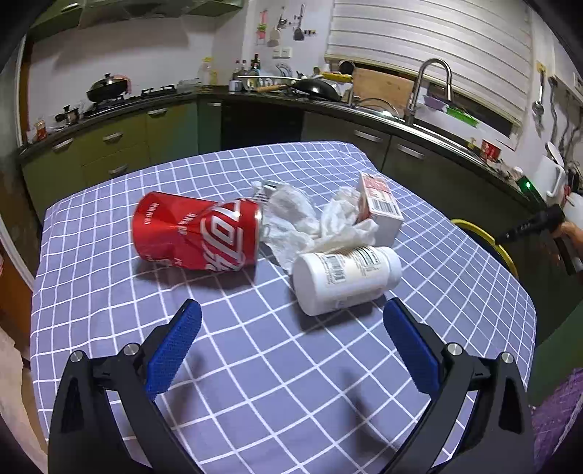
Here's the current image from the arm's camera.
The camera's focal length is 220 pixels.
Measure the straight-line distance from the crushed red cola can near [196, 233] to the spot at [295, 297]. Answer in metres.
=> 0.094
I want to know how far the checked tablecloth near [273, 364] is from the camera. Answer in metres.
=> 0.136
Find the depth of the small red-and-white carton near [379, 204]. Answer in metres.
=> 0.218
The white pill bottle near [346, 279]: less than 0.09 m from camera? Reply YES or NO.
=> NO.
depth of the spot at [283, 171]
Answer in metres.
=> 0.368
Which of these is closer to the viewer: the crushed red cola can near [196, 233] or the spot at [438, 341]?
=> spot at [438, 341]
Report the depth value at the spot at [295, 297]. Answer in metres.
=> 0.183
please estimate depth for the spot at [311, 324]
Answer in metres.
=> 0.165
